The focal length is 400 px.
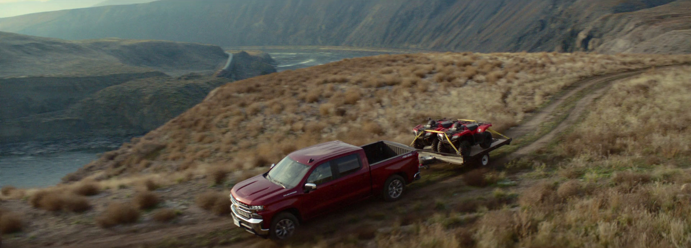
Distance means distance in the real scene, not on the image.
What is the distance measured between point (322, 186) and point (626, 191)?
676 centimetres

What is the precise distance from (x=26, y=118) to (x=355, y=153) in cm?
6412

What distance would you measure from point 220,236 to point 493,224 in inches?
235

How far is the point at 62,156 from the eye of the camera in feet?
147

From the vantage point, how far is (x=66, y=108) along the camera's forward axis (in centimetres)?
6122

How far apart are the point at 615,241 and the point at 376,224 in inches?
178

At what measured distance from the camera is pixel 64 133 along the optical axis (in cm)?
5359

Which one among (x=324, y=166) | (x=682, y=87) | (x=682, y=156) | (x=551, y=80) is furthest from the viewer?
(x=551, y=80)

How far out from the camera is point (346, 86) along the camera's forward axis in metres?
29.6

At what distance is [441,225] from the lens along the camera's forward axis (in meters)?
8.28

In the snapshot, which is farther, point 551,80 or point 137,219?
point 551,80

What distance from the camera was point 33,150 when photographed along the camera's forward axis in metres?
47.8

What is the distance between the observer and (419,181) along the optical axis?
11641mm

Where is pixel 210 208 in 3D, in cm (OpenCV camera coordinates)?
(-359, 225, 1073)

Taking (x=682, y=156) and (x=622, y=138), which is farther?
(x=622, y=138)

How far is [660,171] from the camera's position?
1001 centimetres

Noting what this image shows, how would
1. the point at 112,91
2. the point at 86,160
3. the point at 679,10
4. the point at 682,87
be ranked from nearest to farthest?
the point at 682,87
the point at 86,160
the point at 112,91
the point at 679,10

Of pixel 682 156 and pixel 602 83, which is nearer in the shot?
pixel 682 156

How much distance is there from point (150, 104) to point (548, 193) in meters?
58.4

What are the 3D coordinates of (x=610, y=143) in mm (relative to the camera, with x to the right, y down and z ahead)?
(8585, 616, 13023)

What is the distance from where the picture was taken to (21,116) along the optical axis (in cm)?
5672

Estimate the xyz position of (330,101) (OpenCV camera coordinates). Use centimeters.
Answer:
(-96, -144, 2583)

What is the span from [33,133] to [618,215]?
6513 cm
